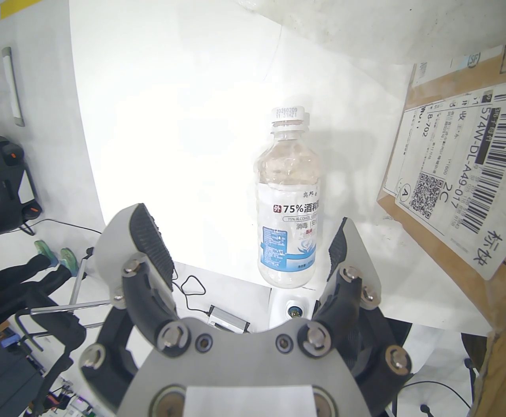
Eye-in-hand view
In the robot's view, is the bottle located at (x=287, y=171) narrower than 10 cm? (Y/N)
Y.
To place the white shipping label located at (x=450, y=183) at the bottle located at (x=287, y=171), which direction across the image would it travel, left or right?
Left.
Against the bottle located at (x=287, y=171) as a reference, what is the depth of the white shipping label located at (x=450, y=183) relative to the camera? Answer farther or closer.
Closer.
